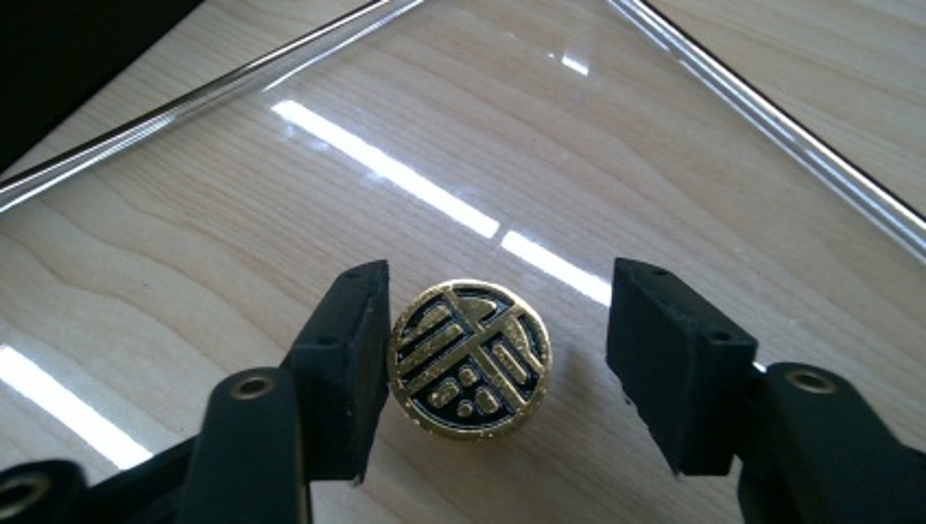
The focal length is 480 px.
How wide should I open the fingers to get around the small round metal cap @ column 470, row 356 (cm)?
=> Looks like 2.8 cm.
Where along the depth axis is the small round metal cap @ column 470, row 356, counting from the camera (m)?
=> Roughly 0.087 m.
